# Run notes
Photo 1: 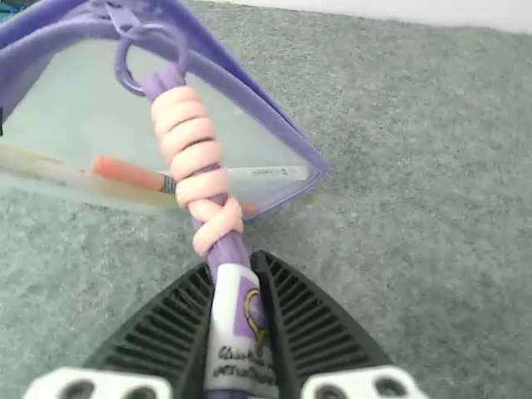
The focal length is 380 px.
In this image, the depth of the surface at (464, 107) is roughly 360 millimetres.
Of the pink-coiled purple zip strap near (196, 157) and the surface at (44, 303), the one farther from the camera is the surface at (44, 303).
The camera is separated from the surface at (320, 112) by 378 millimetres.
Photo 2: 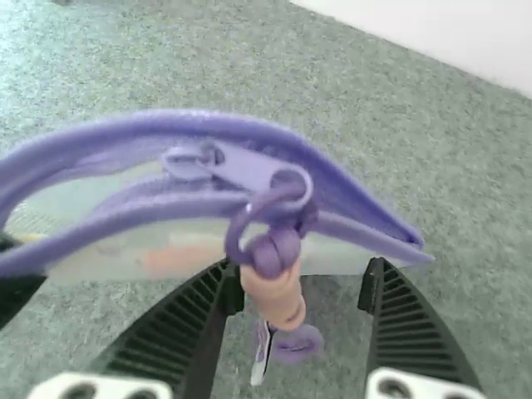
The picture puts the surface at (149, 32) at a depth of 411 millimetres.
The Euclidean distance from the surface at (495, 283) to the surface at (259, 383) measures 190 millimetres.
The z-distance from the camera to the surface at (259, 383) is 255 millimetres.
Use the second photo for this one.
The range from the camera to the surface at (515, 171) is 329 millimetres.
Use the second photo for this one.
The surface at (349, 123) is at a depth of 352 millimetres.
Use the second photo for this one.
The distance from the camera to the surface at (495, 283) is 285 millimetres.
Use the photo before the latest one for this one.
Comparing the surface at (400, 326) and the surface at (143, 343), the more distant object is the surface at (400, 326).
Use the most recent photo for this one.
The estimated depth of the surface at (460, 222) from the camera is 307 millimetres.
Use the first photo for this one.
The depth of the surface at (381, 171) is 338 millimetres.
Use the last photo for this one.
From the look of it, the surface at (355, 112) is 358 millimetres from the camera.
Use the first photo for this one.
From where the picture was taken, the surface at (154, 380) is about 75 millimetres away.
